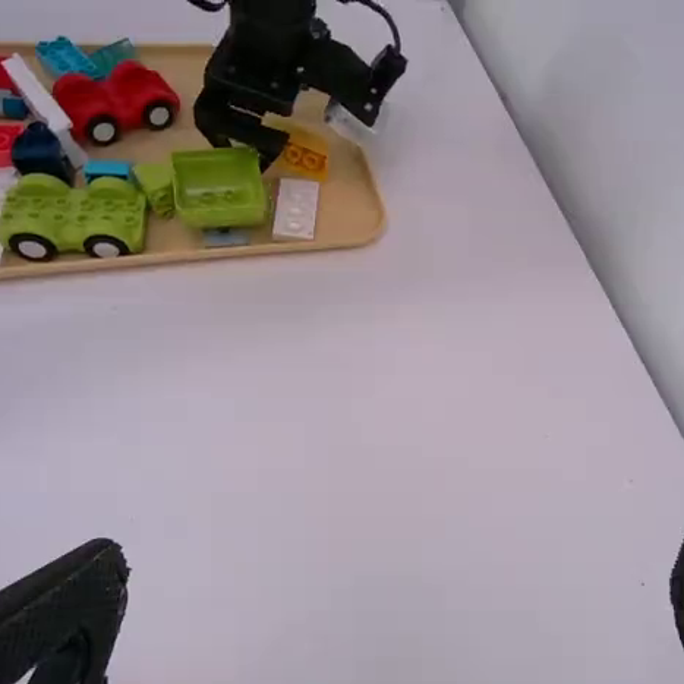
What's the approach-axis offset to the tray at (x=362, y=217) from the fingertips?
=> ~42.6 centimetres
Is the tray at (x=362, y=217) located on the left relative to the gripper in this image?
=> yes
